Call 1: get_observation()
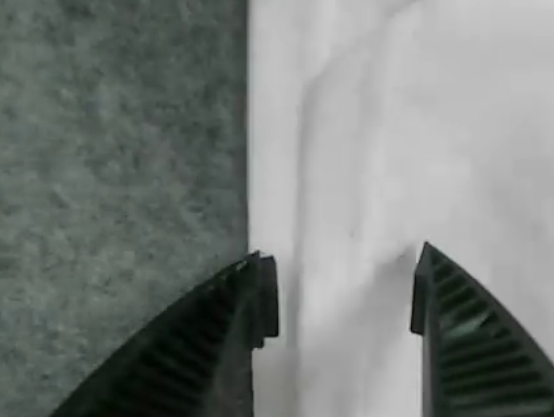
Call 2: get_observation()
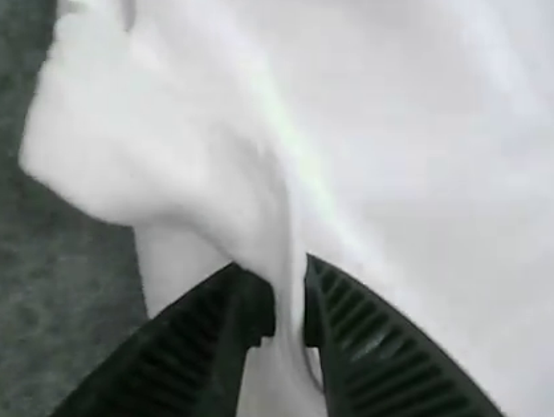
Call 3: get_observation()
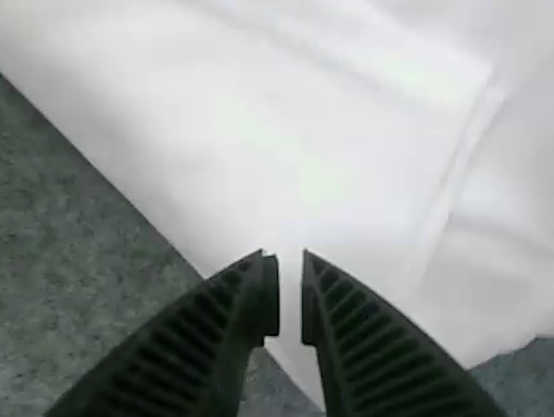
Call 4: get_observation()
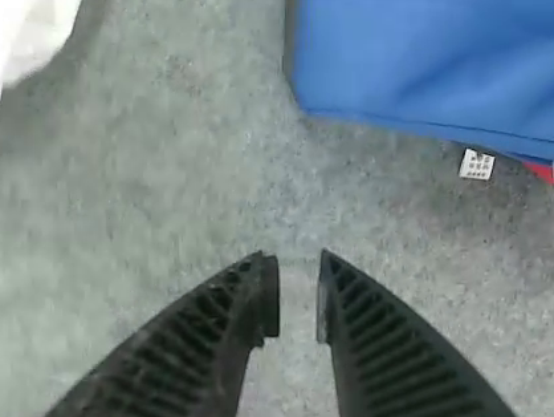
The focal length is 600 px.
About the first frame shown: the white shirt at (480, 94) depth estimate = 12 centimetres
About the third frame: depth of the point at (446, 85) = 15 centimetres
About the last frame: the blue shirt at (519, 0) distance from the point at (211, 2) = 11 centimetres
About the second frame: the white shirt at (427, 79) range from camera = 14 centimetres
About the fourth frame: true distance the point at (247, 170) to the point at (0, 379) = 12 centimetres
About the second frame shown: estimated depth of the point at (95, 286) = 15 centimetres
